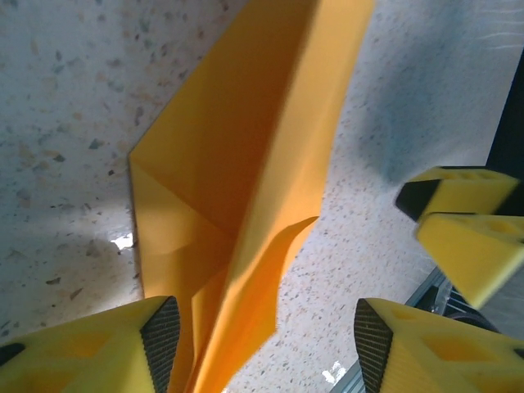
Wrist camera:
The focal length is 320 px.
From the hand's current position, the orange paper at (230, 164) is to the left.
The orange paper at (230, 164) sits 107 mm from the camera.
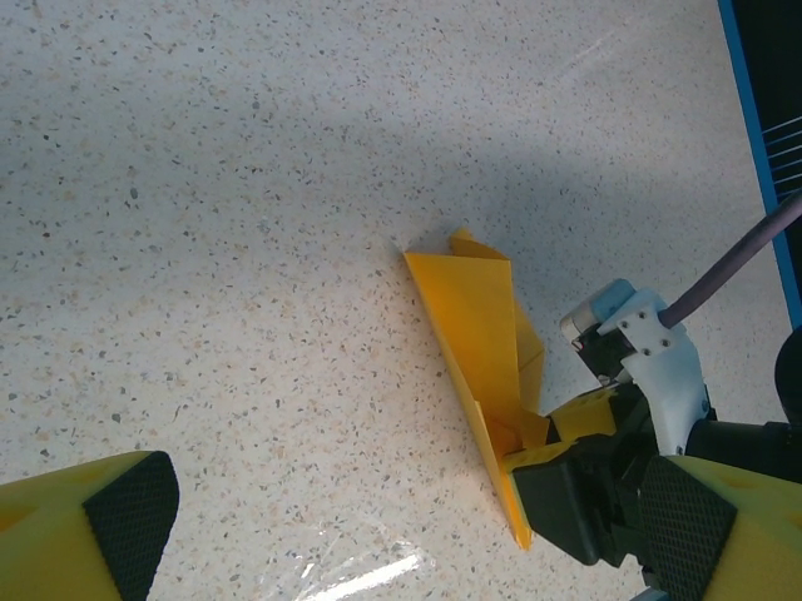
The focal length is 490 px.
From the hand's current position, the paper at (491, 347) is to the right.
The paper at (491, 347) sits 297 mm from the camera.
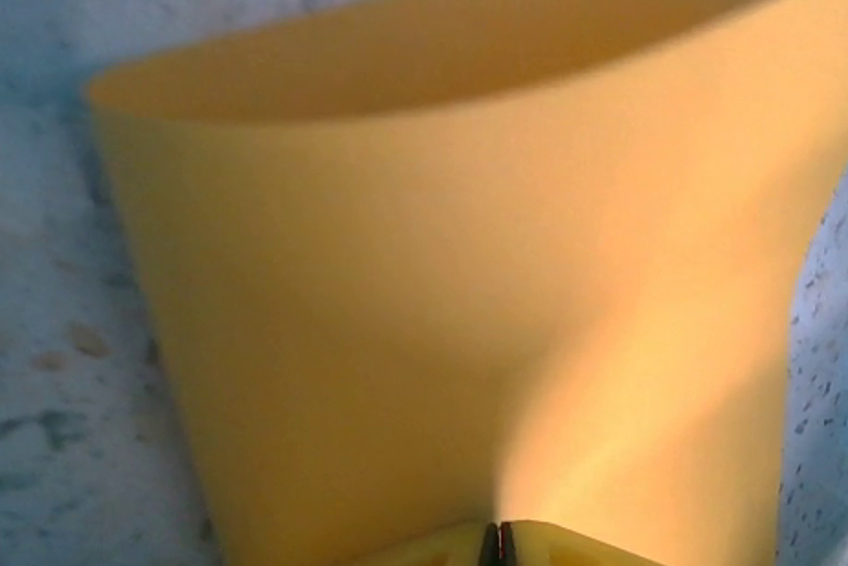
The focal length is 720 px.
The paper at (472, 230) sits 71 mm from the camera.
